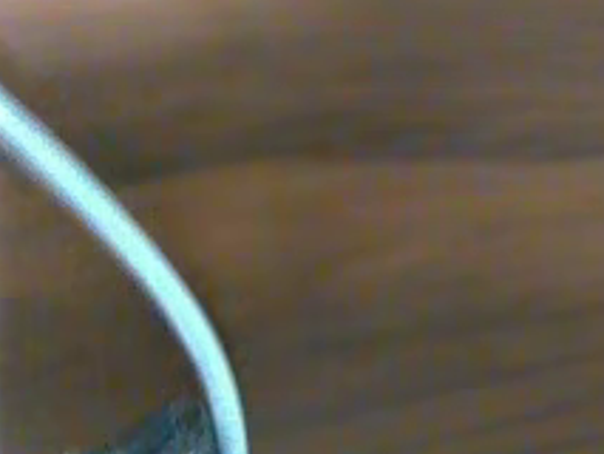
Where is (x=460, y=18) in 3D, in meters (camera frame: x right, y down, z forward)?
(0.018, -0.023, 0.101)

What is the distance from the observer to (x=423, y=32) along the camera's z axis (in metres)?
0.101

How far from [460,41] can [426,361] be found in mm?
36

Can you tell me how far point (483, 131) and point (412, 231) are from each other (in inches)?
0.54

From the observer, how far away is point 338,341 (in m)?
0.103

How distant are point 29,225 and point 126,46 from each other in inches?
0.80

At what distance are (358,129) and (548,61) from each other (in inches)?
0.91

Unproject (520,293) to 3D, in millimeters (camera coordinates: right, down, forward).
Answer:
(25, 8, 104)

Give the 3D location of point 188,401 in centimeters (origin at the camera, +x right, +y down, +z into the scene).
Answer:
(-1.1, 1.8, 10.3)

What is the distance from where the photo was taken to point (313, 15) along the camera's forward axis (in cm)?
10.1

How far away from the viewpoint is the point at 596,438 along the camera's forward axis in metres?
0.106

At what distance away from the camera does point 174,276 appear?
102mm

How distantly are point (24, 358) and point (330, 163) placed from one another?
3.6 cm

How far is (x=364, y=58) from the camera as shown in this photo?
10.1 cm

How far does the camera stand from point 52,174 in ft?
0.331

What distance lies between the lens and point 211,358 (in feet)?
0.338

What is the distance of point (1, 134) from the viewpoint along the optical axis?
100 millimetres

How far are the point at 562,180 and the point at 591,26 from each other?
0.060 ft
